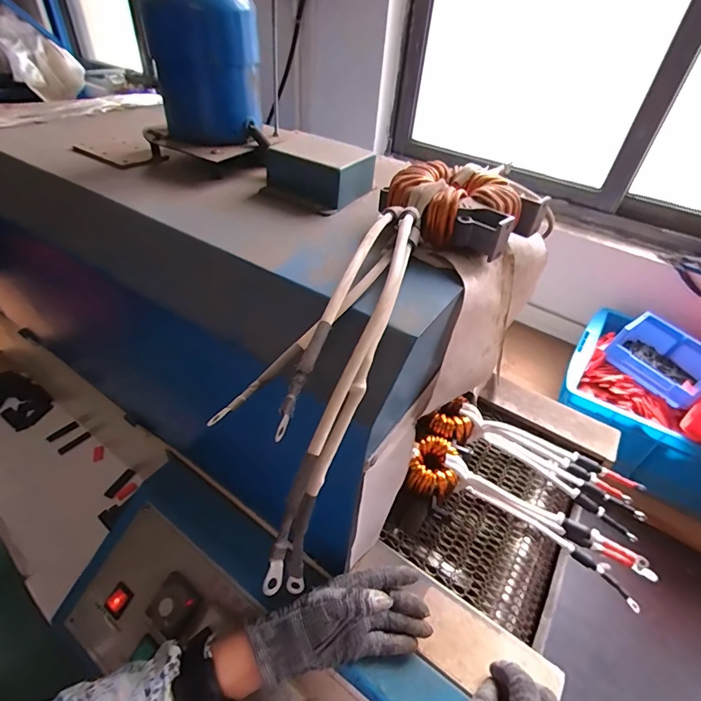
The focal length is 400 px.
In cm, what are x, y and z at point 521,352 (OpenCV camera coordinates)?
(48.8, 0.5, 115.2)

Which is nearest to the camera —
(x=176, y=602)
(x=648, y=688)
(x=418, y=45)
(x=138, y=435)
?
(x=176, y=602)

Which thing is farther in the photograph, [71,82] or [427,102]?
[71,82]

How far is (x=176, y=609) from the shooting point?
17.04 inches

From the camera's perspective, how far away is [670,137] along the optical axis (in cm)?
93.8

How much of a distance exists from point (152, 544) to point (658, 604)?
30.40 inches

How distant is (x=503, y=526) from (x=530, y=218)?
1.285 ft

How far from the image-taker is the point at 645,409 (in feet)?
2.601

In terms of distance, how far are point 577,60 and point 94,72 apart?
71.65 inches

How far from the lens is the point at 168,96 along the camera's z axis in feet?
1.477

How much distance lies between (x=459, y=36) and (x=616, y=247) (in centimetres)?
76.6

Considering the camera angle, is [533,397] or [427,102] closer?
[533,397]

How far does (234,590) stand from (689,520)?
0.834 metres

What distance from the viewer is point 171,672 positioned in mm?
341

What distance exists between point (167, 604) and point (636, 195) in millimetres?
1275

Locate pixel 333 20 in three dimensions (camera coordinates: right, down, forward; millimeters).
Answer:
(-51, -985, 1206)

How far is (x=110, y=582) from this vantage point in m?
0.478

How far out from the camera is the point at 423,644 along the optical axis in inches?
15.93

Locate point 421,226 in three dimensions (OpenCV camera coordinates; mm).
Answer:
(64, -111, 362)

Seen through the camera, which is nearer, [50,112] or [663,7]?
[50,112]

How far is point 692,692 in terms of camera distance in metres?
0.571

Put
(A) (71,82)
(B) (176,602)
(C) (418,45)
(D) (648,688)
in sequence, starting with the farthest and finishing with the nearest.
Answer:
(A) (71,82) → (C) (418,45) → (D) (648,688) → (B) (176,602)

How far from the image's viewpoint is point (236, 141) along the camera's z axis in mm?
491
